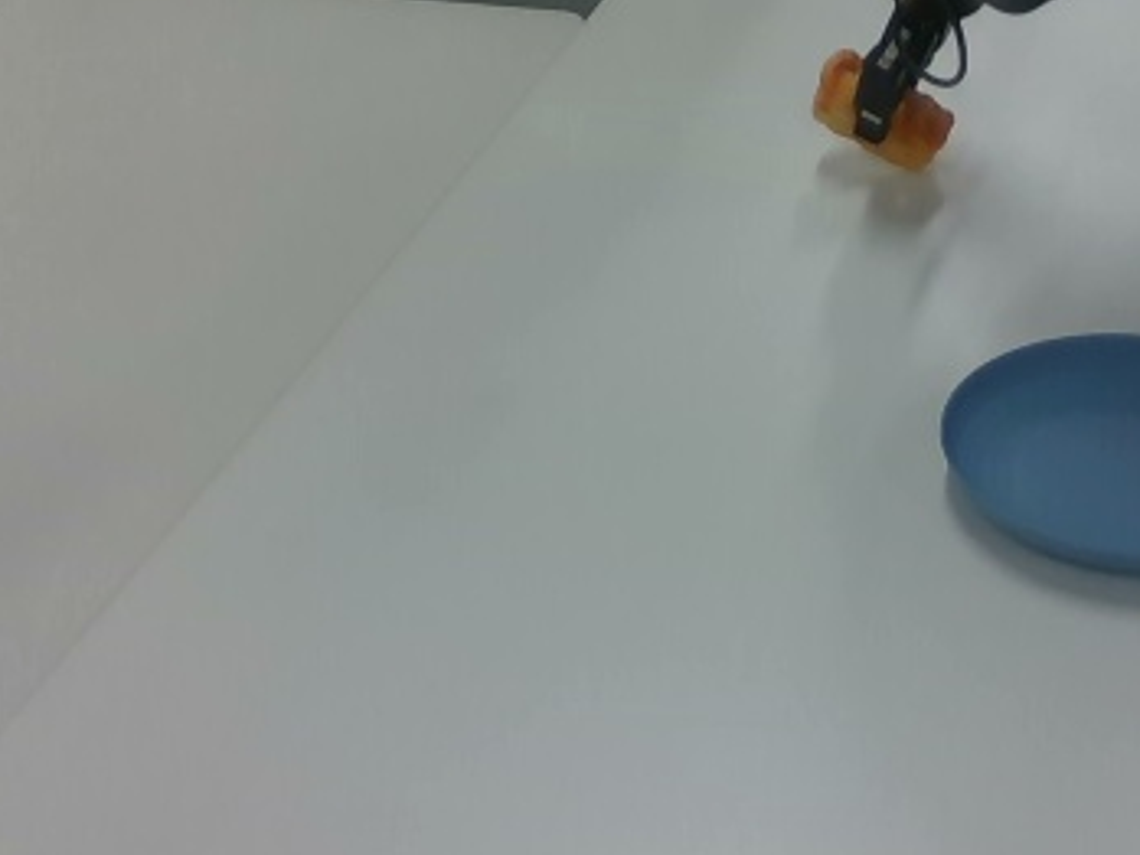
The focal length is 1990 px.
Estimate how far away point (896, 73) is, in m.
1.378
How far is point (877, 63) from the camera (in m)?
1.380
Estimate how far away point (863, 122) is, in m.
1.462
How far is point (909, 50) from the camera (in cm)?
139.2
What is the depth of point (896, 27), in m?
1.385
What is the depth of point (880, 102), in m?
1.422
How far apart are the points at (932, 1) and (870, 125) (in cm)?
12.5
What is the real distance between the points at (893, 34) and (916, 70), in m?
0.041
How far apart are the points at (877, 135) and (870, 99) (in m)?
0.052
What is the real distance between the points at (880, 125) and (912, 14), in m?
0.109
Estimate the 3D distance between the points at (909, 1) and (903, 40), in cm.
2.9
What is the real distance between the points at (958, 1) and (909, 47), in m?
0.048
